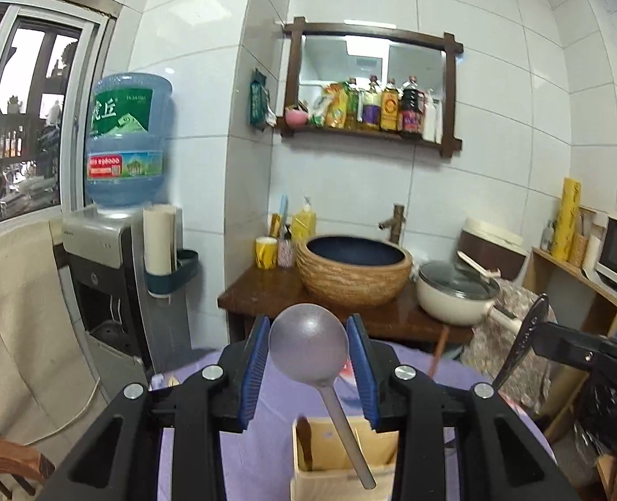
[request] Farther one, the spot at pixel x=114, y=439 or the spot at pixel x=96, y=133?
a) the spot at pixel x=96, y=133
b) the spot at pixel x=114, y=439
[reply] a) the spot at pixel x=96, y=133
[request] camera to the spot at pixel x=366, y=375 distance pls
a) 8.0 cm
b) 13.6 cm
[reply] a) 8.0 cm
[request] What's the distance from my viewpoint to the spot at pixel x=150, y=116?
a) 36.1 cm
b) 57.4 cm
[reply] b) 57.4 cm
